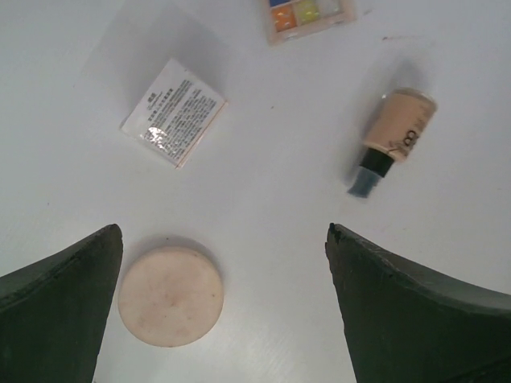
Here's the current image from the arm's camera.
If the palette and the tan disc were both pushed rightward across the camera's view, which of the palette or the tan disc would be in the lead? Return JSON.
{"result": "the palette"}
A horizontal scan of the image sees the palette before the tan disc. At which edge, right or left, does the scan finish? Return JSON.
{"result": "left"}
